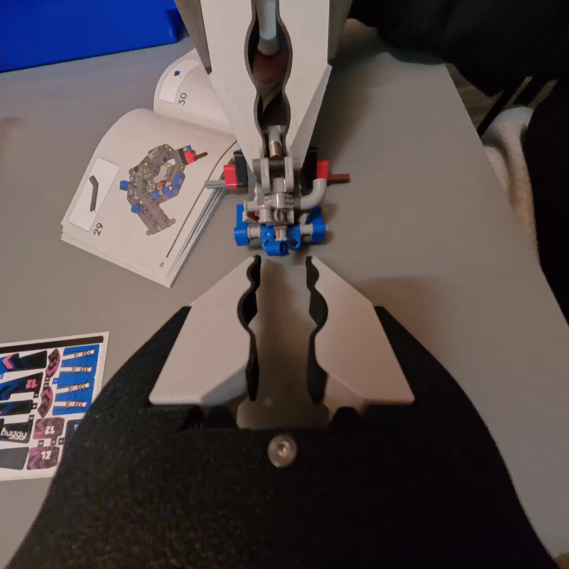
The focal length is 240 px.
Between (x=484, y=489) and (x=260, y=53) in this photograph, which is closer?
(x=484, y=489)

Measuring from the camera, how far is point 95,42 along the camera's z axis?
0.800ft

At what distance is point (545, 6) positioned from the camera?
0.17 m

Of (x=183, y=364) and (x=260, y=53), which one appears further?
(x=260, y=53)

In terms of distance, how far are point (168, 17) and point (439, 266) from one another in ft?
1.08

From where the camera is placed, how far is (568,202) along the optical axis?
172 mm

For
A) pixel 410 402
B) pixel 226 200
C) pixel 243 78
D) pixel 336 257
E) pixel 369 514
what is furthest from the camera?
pixel 226 200

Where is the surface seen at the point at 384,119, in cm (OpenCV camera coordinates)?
(8.1, -13.2, 19.4)

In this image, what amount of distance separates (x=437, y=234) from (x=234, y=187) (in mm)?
143

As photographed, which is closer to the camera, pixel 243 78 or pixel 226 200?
pixel 243 78

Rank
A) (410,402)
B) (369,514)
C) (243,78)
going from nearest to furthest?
1. (369,514)
2. (410,402)
3. (243,78)

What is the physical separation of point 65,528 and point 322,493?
1.79 inches

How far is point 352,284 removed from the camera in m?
0.16

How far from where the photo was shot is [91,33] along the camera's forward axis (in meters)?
0.24

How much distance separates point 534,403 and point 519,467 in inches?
1.28

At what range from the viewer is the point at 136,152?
18.6 cm

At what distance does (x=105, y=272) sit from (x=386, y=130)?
9.42 inches

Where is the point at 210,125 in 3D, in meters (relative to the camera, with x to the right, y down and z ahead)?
(-0.062, -0.135, 0.204)

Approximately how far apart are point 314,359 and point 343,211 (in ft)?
0.42

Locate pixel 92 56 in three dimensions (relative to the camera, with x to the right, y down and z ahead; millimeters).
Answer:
(-203, -242, 255)

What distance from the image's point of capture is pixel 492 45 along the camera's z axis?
193 mm

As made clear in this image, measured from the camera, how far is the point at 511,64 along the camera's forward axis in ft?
0.68

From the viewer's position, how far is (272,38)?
14.9 cm
